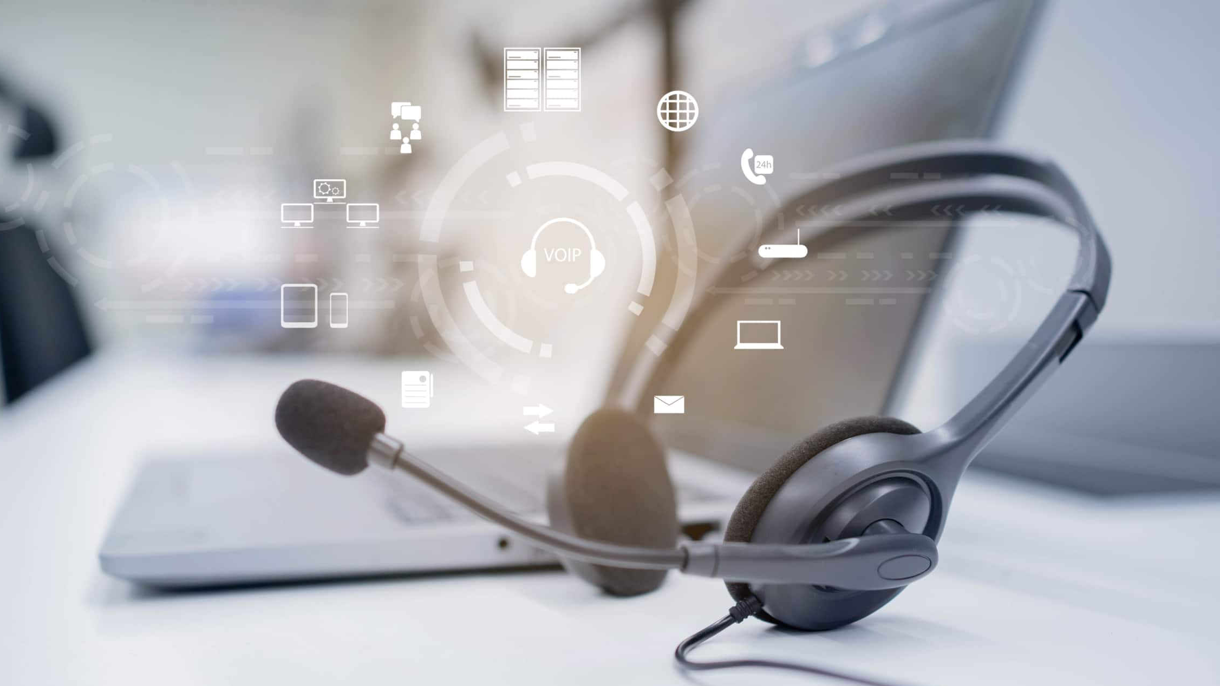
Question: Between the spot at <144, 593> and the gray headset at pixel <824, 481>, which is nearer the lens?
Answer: the gray headset at pixel <824, 481>

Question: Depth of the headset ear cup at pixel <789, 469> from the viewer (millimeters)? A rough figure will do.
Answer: 217 mm

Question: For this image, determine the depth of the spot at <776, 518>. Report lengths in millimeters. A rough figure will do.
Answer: 214 mm

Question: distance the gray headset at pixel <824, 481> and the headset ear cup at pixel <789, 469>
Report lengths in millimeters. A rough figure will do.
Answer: 9 mm

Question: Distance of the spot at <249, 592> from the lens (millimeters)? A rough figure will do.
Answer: 251 mm

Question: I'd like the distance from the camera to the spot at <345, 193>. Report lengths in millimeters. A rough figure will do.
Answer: 308 mm

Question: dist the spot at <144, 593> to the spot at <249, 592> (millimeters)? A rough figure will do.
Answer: 28 mm

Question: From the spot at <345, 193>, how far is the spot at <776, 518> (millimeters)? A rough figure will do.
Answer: 182 mm

